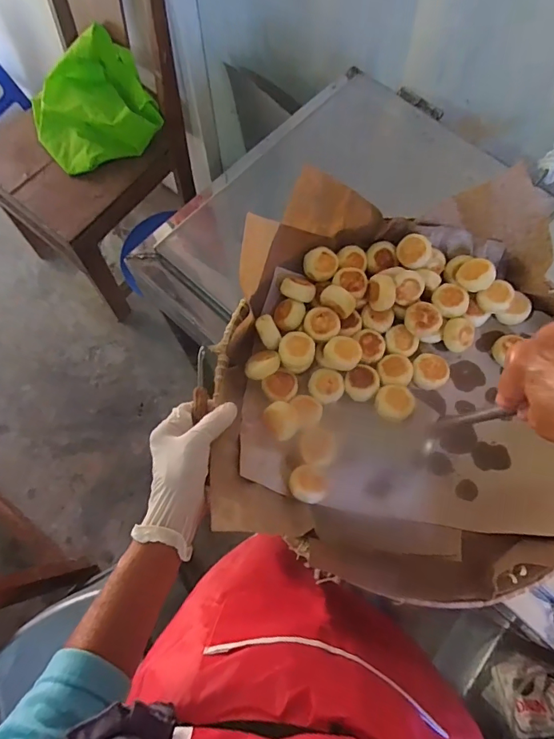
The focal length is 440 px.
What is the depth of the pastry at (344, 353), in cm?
49.4
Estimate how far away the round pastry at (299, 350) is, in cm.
49.9
